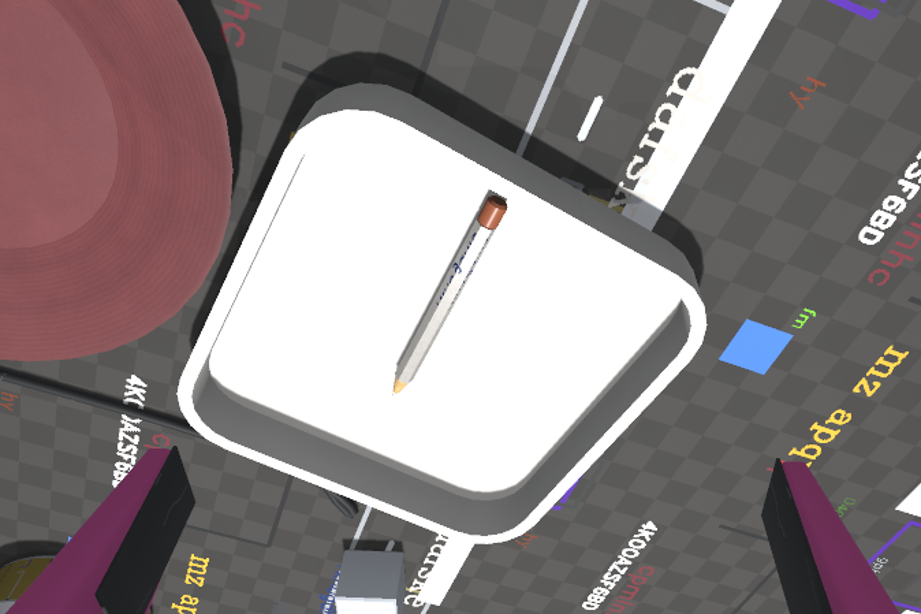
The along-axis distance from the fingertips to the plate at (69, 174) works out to 155 millimetres.
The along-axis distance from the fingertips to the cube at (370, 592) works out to 136 millimetres.
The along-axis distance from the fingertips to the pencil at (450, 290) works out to 150 millimetres.
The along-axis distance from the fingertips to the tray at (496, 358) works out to 158 millimetres.
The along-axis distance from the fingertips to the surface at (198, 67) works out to 141 millimetres.
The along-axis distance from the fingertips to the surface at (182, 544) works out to 161 millimetres.
